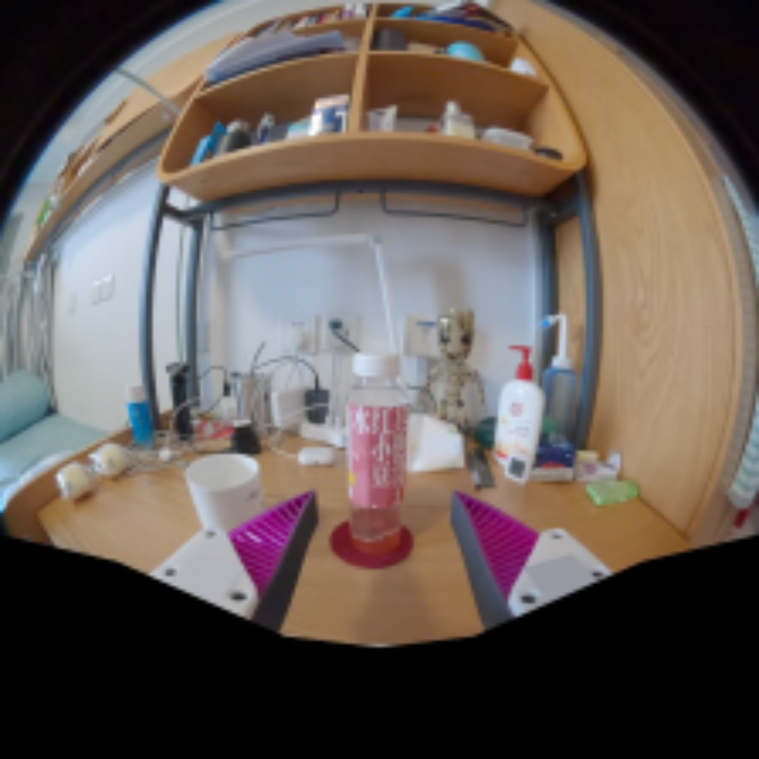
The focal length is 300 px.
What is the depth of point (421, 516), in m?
0.320
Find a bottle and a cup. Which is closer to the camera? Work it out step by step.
Bottle: at (377, 408), depth ≈ 22.6 cm
Cup: at (221, 489), depth ≈ 20.5 cm
Compare the depths: 20.5 < 22.6
Closer: cup
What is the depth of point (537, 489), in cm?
36.1
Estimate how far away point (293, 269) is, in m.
0.607
